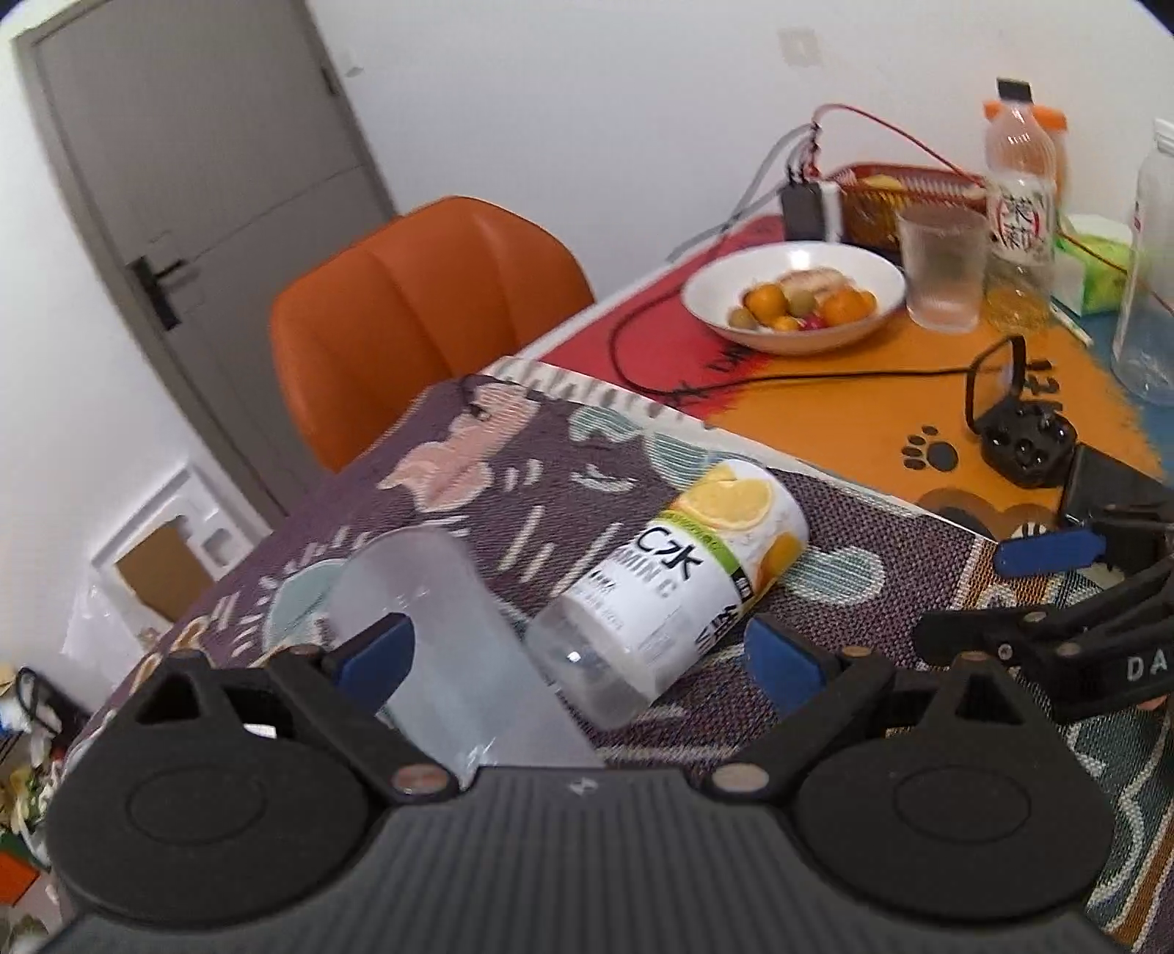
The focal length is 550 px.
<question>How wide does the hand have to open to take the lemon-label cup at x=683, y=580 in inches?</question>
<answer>2.2</answer>
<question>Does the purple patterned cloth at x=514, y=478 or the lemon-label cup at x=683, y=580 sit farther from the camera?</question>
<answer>purple patterned cloth</answer>
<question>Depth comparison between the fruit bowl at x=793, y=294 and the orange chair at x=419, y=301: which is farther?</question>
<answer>orange chair</answer>
